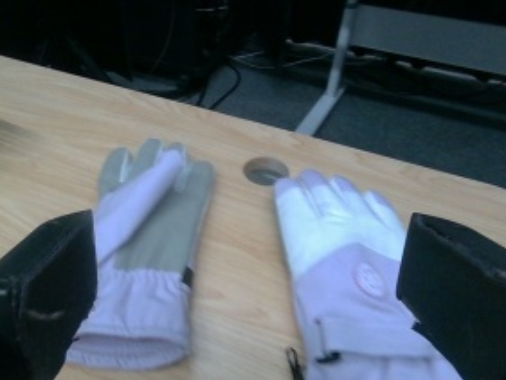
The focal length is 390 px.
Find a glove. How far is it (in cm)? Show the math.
Pixel: (153, 186)
Opposite edges: (125, 367), (165, 148)
Size in the image = sqrt((165 - 125)^2 + (367 - 148)^2) = 223 px
Physical size: about 18.9 cm
Distance = focal length * physical size / size in the image = 390 * 18.9 / 223 = 33.1 cm
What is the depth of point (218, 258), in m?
0.345
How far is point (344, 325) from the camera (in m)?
0.258
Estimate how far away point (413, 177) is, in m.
0.424
